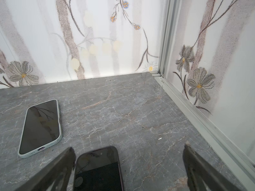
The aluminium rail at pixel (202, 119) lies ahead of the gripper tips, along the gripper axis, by 18 cm.
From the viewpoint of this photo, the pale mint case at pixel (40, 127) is 25 cm away.
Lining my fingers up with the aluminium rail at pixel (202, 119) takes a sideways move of 22 cm to the right.
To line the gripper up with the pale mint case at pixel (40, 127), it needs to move 20 cm to the left.
